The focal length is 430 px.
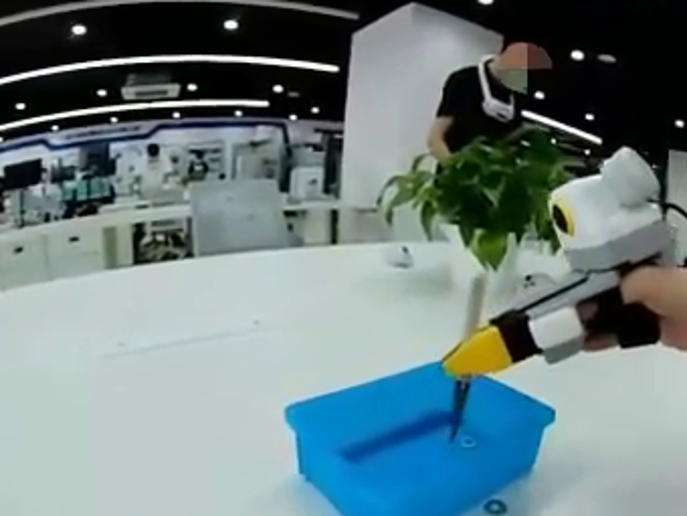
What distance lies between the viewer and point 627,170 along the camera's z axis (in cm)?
22.5

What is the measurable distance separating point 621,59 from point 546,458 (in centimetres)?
424.8

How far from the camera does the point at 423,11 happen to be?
112.40 inches

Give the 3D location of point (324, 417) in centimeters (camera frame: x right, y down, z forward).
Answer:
(-1.6, 11.4, 29.3)

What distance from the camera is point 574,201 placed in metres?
0.250

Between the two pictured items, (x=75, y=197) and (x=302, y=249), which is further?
(x=75, y=197)

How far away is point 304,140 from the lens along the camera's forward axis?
5.318 metres

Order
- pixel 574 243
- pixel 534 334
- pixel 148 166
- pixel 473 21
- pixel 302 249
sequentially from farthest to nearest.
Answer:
pixel 148 166 > pixel 473 21 > pixel 302 249 > pixel 574 243 > pixel 534 334

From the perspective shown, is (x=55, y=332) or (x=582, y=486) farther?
(x=55, y=332)

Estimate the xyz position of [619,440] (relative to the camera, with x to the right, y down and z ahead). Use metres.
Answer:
(0.254, 0.160, 0.307)

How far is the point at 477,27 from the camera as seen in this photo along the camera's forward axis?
3.036m

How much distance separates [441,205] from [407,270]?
25.6cm

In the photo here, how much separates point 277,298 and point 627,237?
594mm

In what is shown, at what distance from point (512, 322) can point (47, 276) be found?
8.516 feet

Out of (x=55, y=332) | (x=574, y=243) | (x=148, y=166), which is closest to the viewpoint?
(x=574, y=243)

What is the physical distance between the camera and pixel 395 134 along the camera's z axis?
118.44 inches

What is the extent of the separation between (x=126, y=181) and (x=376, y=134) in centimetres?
309.4

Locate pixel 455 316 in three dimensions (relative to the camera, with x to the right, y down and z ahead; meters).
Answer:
(0.178, 0.092, 0.656)

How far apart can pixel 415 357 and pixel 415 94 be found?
2800 mm

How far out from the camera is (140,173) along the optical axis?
463.4 centimetres

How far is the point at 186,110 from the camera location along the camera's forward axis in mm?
4893

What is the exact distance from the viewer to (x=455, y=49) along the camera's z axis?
299.4 centimetres
